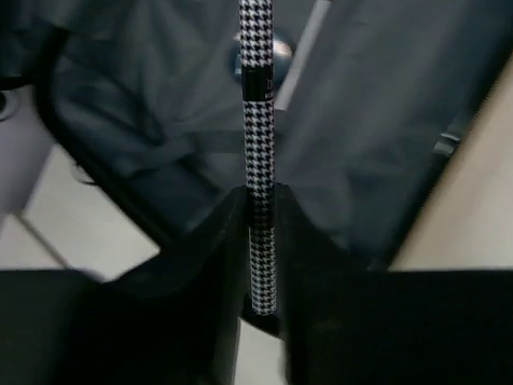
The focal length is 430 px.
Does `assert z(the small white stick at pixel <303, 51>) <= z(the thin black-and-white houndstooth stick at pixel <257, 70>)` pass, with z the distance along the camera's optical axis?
No
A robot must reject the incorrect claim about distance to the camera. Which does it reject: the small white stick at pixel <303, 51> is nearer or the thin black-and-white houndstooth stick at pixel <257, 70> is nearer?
The small white stick is nearer
